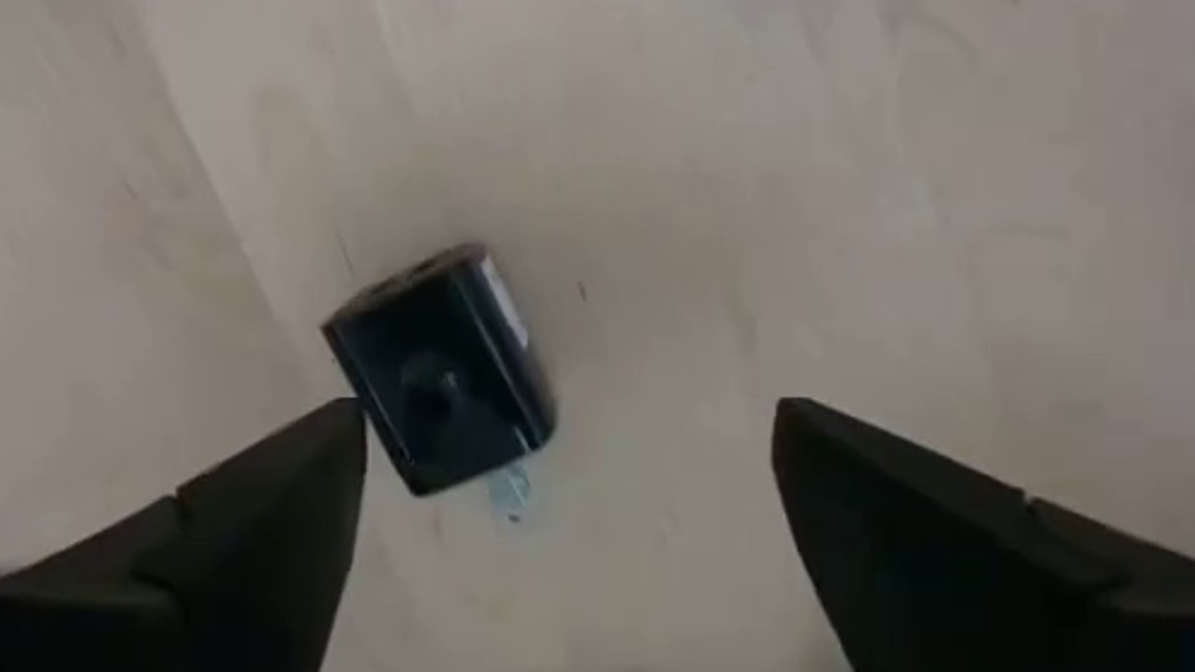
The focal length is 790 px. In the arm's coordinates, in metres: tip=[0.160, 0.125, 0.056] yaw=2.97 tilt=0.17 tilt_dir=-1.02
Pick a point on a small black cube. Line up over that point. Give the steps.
Small black cube: pixel (442, 369)
Going straight down, the gripper lands at: (577, 312)
Offset right in the image ≈ -0.025 m
Offset up in the image ≈ -0.004 m
Image right, in the arm's axes = (cos(yaw), sin(yaw)) = (cos(2.97), sin(2.97)) = (-0.985, 0.171)
Image up, in the arm's axes = (-sin(yaw), cos(yaw)) = (-0.171, -0.985)
Move = offset right · image right + offset up · image up = -0.025 · (-0.985, 0.171) + (-0.004) · (-0.171, -0.985) = (0.025, 0.000) m
New position = tip + move = (0.160, 0.125) + (0.025, 0.000) = (0.185, 0.125) m
Distance to move = √(0.025² + 0.000²) = 0.025 m
Lined up to begin with (within 0.02 m)? 0.025 ≥ 0.02, so no
